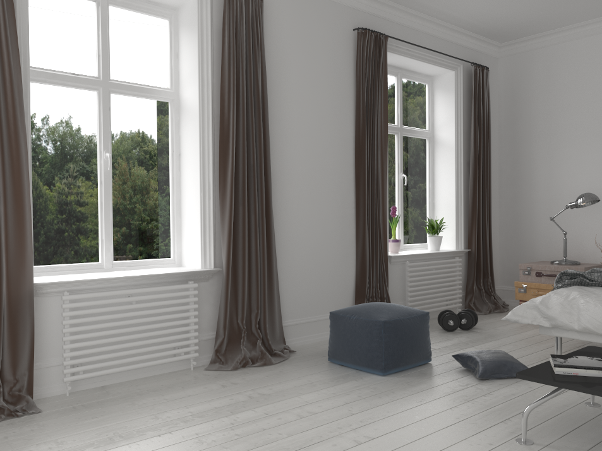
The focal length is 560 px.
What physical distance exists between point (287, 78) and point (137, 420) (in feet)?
9.17

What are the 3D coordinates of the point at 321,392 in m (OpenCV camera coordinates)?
(0.12, 0.99, 3.29)

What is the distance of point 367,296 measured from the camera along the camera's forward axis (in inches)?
196

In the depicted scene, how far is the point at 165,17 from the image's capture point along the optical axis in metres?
4.16

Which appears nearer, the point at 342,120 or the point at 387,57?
the point at 342,120

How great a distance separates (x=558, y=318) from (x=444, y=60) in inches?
126

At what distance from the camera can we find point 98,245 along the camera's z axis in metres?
3.85

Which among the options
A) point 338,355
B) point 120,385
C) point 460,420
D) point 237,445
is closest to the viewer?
point 237,445

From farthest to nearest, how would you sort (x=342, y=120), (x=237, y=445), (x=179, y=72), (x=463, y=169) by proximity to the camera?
(x=463, y=169) > (x=342, y=120) > (x=179, y=72) > (x=237, y=445)

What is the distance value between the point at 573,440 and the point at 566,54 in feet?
15.4

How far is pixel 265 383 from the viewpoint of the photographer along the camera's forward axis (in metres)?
3.48

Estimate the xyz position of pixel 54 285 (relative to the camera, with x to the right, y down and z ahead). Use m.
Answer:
(-1.43, 0.35, 3.26)

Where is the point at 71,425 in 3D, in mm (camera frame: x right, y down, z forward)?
(-1149, 1004, 2814)

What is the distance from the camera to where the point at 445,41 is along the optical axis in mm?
5867

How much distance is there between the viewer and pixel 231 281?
4.02 m

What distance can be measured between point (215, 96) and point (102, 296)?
5.31 feet

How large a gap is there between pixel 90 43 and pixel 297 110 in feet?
5.25

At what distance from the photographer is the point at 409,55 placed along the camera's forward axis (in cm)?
551

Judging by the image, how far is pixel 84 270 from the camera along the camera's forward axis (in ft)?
12.3

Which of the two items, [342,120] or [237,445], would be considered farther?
[342,120]

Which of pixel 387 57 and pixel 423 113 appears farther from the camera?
pixel 423 113

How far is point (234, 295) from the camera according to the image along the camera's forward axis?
4.03 metres

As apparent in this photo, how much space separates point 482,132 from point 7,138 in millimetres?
4780
